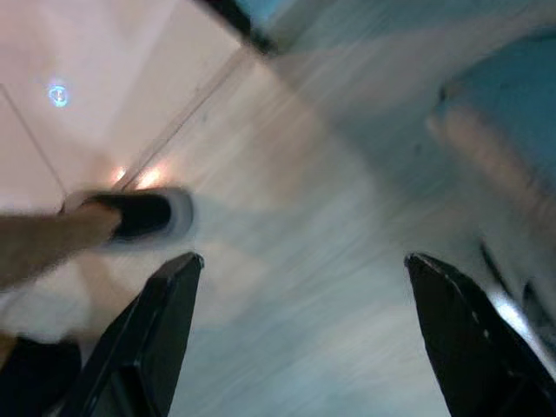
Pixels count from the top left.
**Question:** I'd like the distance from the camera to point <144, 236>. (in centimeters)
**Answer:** 52.4

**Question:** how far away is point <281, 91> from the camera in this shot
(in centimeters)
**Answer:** 49.5

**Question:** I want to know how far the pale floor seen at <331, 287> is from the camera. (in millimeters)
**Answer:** 479

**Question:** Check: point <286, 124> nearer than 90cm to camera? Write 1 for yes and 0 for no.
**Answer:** 1

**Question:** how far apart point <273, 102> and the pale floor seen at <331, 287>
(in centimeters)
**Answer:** 26.9

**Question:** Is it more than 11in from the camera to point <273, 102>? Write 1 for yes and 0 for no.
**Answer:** 1

